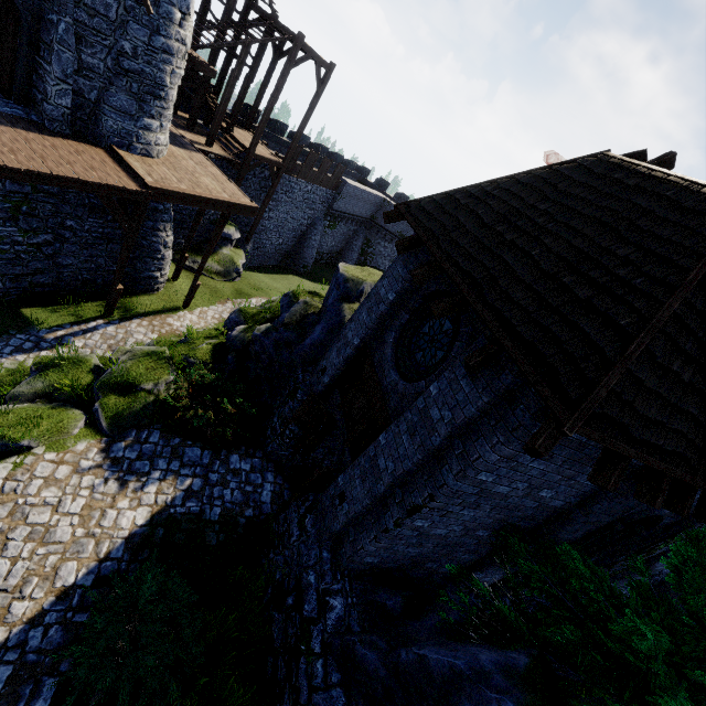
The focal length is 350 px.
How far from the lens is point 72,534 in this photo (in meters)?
7.08

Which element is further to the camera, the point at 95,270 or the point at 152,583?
the point at 95,270

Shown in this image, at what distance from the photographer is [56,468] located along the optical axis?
306 inches

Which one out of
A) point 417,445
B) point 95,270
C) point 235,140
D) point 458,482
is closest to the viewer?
point 458,482

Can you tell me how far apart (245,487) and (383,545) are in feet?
15.0

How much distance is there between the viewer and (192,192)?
42.7 feet

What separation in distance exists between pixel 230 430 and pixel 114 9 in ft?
41.0

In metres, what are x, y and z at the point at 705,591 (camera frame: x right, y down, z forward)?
(4.08, 2.76, 4.09)

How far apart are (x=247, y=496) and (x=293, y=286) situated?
22.1m

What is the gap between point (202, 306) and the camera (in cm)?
1859

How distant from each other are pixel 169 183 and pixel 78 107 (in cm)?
307

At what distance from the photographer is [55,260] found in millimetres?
13125

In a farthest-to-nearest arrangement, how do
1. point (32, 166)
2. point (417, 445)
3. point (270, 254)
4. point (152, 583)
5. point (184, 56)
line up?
point (270, 254)
point (184, 56)
point (32, 166)
point (152, 583)
point (417, 445)

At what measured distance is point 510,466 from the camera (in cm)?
519

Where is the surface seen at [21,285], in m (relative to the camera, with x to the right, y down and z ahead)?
(-11.90, -2.44, 12.67)

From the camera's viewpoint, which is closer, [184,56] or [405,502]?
[405,502]

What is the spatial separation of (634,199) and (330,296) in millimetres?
7974

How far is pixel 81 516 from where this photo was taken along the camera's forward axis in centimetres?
736

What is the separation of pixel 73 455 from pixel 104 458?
61 cm

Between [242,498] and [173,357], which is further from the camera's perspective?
[173,357]

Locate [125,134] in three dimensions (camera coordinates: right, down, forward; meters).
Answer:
(-7.87, -7.56, 12.20)

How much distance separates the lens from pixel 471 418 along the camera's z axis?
527 centimetres

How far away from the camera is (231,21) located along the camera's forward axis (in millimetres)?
16453
